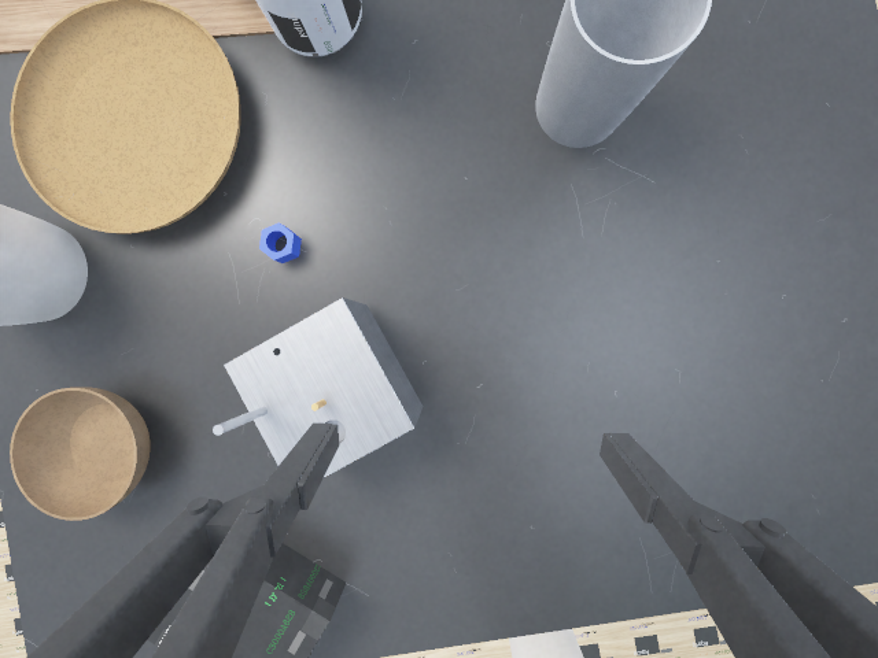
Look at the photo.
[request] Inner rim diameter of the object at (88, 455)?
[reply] 95 mm.
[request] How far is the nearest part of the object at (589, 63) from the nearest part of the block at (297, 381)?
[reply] 195 mm.
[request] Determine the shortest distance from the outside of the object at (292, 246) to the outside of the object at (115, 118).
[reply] 48 mm.
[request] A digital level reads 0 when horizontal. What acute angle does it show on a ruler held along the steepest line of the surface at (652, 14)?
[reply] 89°.
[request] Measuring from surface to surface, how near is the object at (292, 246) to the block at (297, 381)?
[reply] 61 mm.
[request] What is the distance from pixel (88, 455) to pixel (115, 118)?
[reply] 278 mm.
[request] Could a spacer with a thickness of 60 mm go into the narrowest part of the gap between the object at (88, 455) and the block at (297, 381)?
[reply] Yep.
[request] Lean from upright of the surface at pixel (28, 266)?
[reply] 3°.
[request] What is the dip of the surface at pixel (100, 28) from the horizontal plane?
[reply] 25°.
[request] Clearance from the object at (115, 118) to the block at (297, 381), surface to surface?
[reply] 127 mm.
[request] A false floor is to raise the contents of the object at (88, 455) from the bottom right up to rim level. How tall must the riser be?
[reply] 25 mm.
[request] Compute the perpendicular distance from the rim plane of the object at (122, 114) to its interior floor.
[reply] 14 mm.
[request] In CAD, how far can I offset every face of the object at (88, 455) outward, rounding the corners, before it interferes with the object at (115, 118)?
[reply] 120 mm.
